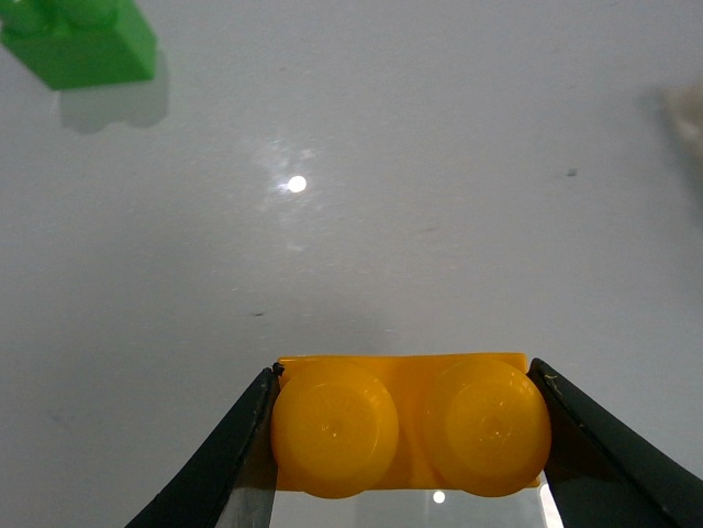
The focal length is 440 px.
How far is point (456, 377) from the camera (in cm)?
9.0
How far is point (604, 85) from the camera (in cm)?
24.9
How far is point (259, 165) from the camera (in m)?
0.244
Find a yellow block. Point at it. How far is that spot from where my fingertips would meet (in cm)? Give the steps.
Where the fingertips would meet: pixel (390, 363), depth ≈ 10.2 cm
Yellow block: pixel (457, 420), depth ≈ 8.6 cm
Ahead = object depth - fingertip depth = 8.6 - 10.2 = -1.6 cm
Right of the fingertips ≈ 1.2 cm
Down from the fingertips ≈ 0.8 cm
Straight-line distance = √(ahead² + right² + down²) = √((-1.6)² + 1.2² + 0.8²) = 2.2 cm
